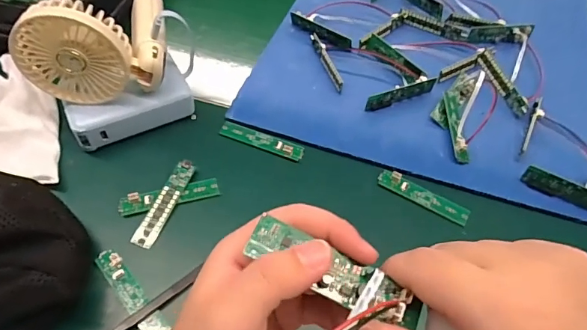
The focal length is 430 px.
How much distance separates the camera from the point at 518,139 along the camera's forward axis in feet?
1.406

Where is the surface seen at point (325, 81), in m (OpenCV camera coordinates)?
(0.034, -0.090, 0.462)

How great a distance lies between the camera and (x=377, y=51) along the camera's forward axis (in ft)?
1.609

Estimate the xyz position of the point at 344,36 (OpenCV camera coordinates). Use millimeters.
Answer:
(58, -147, 489)

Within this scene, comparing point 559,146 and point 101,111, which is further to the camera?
point 559,146

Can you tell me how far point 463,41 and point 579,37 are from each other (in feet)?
0.508

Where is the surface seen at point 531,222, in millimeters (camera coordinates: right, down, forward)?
(226, 55, 407)

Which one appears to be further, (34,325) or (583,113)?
(583,113)

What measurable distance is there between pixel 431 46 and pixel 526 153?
0.169 m

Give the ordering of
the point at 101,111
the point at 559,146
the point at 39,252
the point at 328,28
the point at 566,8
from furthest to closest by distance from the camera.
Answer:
the point at 566,8 > the point at 328,28 > the point at 559,146 > the point at 101,111 > the point at 39,252

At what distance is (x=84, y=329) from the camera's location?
1.071 ft

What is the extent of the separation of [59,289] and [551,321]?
0.296 meters

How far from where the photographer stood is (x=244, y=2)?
1.786 feet

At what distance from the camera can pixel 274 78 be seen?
462mm

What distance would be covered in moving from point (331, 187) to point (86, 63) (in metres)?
0.236

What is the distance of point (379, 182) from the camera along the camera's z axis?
0.398m

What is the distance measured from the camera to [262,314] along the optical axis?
0.174 metres

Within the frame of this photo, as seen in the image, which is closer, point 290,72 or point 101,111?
point 101,111

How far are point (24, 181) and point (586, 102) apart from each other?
1.834 feet

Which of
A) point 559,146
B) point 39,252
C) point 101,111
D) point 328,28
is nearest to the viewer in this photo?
point 39,252

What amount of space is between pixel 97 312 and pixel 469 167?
347mm

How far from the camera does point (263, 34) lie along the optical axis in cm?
51.6

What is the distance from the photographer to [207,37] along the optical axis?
50.0cm
